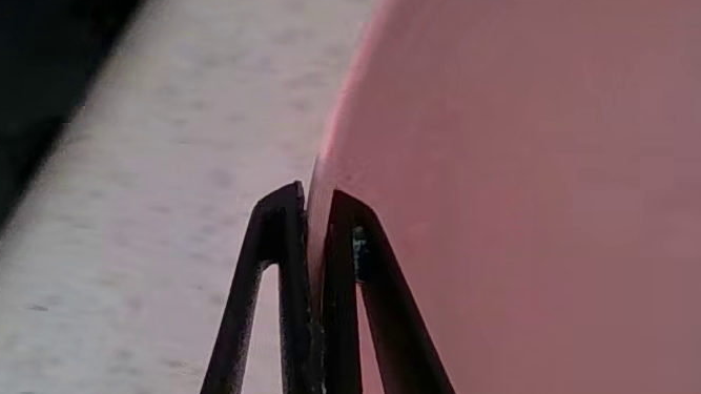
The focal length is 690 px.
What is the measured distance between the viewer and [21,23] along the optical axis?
0.422 feet

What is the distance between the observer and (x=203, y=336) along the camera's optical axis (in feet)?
0.521

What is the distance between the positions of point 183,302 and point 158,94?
0.159 ft

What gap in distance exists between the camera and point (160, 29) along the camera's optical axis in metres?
0.139

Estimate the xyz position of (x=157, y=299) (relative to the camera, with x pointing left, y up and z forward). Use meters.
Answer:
(0.045, -0.024, 0.153)

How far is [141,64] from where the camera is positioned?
0.139 m

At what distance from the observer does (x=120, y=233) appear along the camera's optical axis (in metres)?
0.147

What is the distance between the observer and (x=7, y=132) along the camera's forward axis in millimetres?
133

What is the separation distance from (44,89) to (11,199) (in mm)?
25

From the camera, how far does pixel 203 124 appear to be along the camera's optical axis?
146mm

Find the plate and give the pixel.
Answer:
(616,223)

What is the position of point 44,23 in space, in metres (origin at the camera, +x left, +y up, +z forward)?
(0.061, 0.035, 0.130)

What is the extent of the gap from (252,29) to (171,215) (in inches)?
1.72

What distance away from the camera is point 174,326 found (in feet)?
0.512
